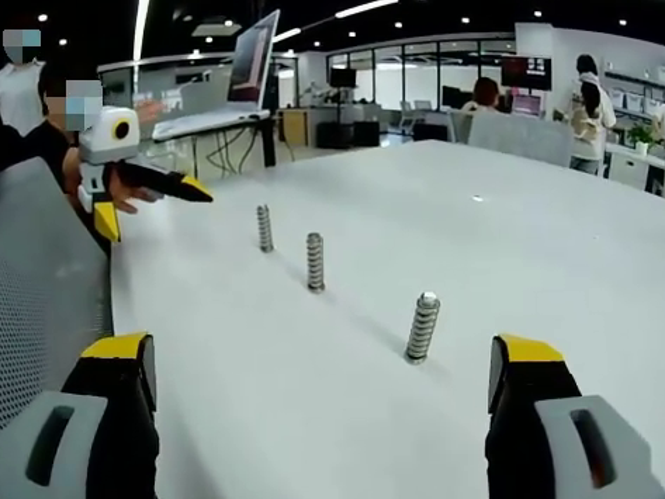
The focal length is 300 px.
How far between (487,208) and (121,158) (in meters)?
0.564

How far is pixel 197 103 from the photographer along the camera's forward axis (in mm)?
4901

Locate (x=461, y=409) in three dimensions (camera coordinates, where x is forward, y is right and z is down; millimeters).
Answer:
(163, 85, 108)

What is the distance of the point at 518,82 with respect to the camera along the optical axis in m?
2.519

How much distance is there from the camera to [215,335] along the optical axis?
230 mm

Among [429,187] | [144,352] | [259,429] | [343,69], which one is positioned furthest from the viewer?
[343,69]

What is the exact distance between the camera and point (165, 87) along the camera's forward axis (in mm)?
4618

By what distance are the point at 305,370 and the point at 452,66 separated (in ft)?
21.378

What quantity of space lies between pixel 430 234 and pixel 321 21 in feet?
19.082

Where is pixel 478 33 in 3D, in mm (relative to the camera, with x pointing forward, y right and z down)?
(4267, 3059, -4166)

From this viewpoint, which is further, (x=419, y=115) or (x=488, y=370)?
(x=419, y=115)

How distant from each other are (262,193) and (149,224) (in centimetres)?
22.6

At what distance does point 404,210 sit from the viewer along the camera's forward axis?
18.69 inches

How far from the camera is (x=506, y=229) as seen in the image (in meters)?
0.397

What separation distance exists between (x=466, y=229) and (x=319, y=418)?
1.100ft

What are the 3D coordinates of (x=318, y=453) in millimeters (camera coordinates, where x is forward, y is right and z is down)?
(144, -6, 120)

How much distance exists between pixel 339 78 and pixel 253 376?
18.158 feet

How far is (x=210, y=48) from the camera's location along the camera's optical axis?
15.465 ft

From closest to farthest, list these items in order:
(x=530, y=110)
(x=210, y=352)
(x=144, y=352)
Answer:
(x=144, y=352)
(x=210, y=352)
(x=530, y=110)

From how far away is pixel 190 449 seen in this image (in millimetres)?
136

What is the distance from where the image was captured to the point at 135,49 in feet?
12.897

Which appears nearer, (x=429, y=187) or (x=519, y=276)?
(x=519, y=276)

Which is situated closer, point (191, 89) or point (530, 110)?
point (530, 110)
